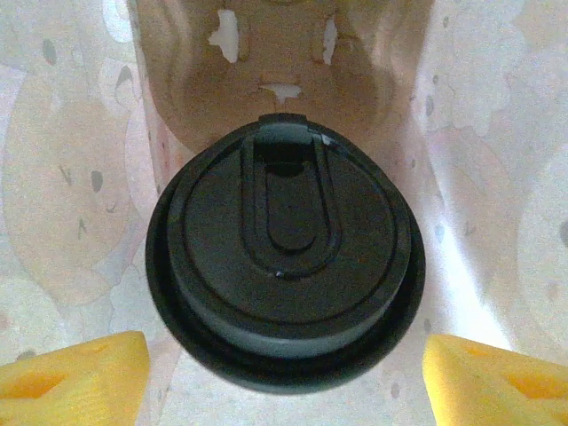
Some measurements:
Operator: In this picture, how far from the camera is the coffee at (x=284, y=267)? No need to be exact.
Robot: 9 cm
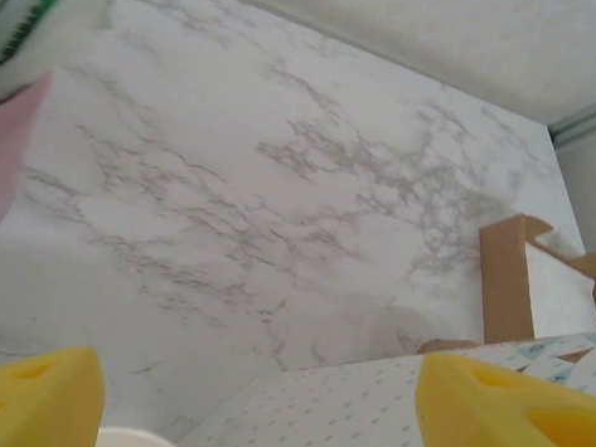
Operator: In this picture, how far from the camera is the table at (x=258, y=174)? No need to be exact.
Robot: 43 cm
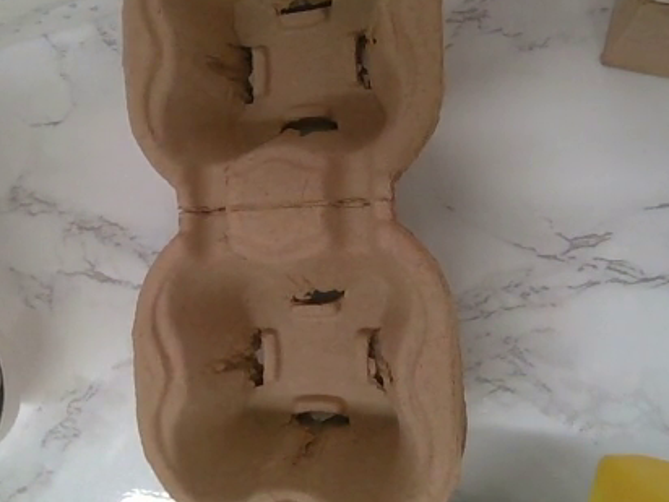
Operator: In this picture, how far from the camera is the carrier at (x=297, y=208)? No need to be exact.
Robot: 20 cm
